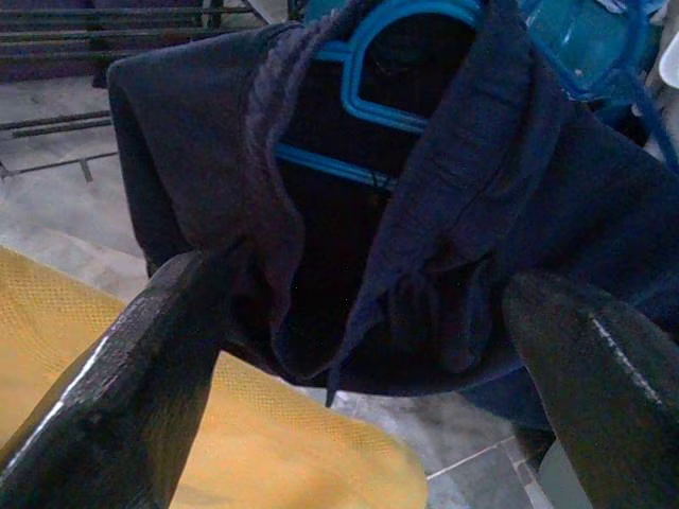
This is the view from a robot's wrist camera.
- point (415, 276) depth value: 264 millimeters
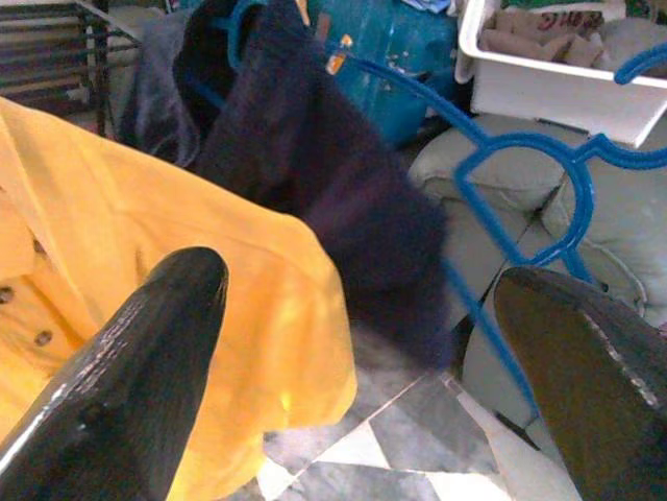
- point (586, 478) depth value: 69 millimeters
